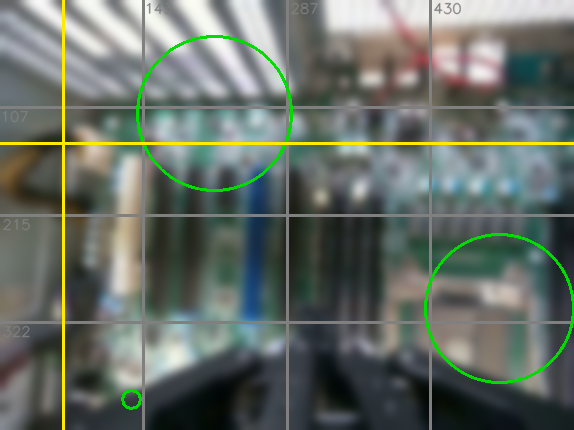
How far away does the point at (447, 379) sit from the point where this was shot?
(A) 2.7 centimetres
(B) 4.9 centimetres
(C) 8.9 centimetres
C
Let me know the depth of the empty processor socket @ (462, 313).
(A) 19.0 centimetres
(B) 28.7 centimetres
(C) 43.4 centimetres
A
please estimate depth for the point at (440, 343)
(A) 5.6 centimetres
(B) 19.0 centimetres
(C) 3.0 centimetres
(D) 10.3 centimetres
B
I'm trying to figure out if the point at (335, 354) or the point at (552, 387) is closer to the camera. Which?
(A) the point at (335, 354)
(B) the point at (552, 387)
A
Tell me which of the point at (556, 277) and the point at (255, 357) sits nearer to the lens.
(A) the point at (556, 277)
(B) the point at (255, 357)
B
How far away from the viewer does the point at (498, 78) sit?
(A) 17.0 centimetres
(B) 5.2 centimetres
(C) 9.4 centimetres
A
